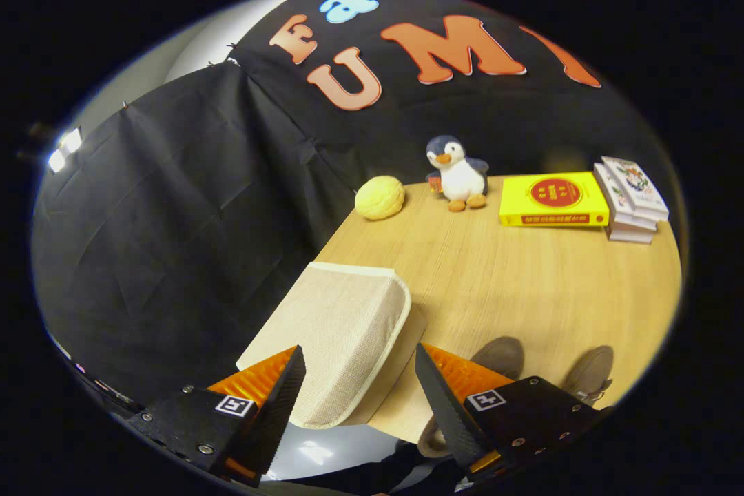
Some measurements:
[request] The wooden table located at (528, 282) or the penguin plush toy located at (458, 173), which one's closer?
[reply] The wooden table, I think.
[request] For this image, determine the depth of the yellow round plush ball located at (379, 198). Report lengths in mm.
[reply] Around 651 mm.
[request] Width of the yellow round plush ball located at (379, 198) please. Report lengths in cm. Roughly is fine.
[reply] Probably around 15 cm.
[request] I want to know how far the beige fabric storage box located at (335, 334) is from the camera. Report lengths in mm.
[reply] 254 mm, roughly.
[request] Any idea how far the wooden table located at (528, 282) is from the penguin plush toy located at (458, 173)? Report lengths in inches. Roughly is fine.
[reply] ~14 in
